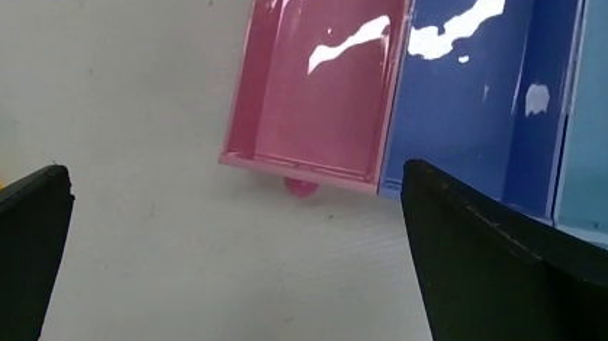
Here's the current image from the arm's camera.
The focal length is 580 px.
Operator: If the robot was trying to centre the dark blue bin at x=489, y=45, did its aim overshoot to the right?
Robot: No
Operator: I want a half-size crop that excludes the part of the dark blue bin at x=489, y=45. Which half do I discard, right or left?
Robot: Right
